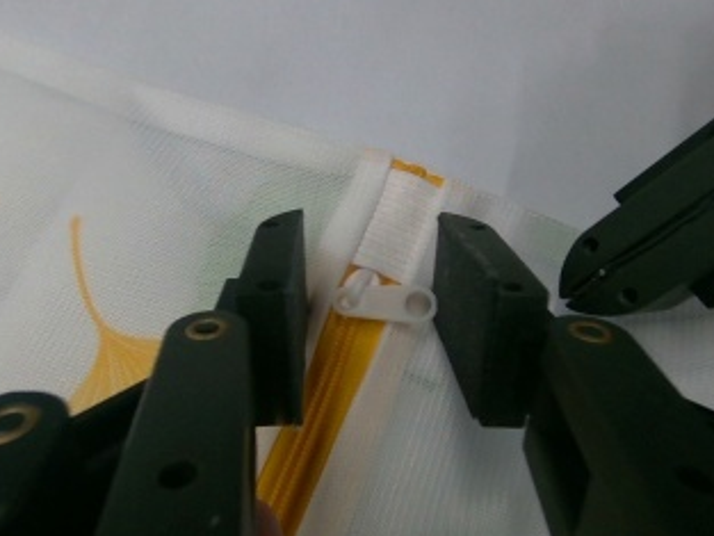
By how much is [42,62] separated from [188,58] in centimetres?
3.9

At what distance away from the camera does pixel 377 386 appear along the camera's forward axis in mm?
103

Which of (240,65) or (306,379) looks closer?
(306,379)

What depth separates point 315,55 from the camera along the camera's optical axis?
0.452 feet

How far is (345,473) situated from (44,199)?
94 mm

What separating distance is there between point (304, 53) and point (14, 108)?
3.05 inches

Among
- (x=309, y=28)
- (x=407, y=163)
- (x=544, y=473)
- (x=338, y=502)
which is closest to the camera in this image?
(x=544, y=473)

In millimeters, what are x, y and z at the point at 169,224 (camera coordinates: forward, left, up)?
(114, 44, 10)

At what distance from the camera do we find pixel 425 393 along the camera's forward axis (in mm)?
104

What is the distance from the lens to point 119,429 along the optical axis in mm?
65

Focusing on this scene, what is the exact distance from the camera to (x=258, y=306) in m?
0.07

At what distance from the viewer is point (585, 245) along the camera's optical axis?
0.323 ft

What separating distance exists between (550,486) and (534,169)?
0.08m

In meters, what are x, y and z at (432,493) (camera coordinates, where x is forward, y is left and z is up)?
(0.097, -0.015, -0.044)

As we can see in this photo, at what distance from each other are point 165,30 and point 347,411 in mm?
117

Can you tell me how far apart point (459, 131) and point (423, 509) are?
0.09 meters

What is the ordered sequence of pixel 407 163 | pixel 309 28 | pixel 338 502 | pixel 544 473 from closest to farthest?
pixel 544 473
pixel 338 502
pixel 407 163
pixel 309 28

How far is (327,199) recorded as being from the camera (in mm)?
117

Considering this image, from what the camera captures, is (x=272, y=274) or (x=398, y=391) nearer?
(x=272, y=274)

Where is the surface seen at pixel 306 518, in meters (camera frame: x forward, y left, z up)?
(0.093, 0.010, -0.047)

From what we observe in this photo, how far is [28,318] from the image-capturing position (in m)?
0.10

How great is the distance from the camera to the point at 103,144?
0.12 metres

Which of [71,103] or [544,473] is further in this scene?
[71,103]
